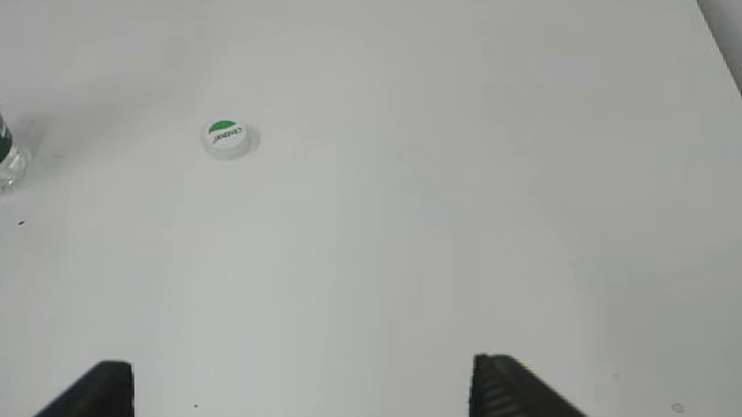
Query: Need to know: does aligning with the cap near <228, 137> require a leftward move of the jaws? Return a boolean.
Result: true
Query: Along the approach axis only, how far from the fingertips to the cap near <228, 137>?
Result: 37.8 centimetres
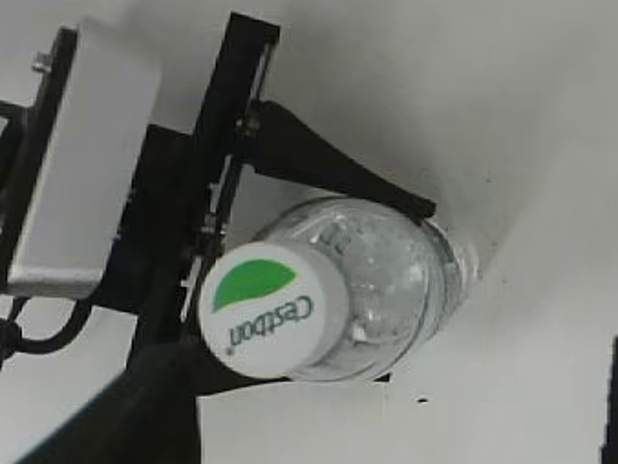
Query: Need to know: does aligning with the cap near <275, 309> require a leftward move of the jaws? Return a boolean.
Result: true
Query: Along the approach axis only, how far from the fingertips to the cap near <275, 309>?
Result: 7.8 centimetres
